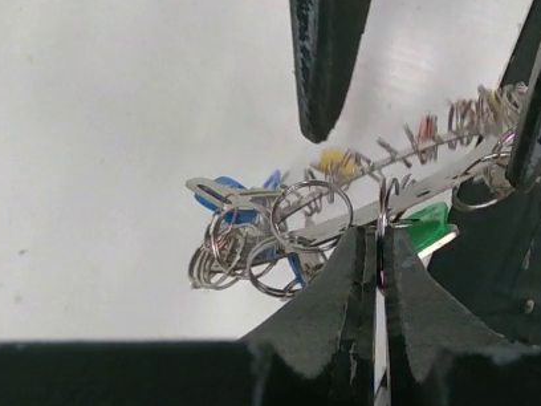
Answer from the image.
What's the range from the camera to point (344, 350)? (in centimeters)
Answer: 7.4 centimeters from the camera.
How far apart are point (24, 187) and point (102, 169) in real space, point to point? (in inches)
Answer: About 2.3 inches.
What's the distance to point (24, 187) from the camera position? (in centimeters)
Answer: Depth: 44.3 centimeters.
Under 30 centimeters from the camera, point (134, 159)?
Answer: no
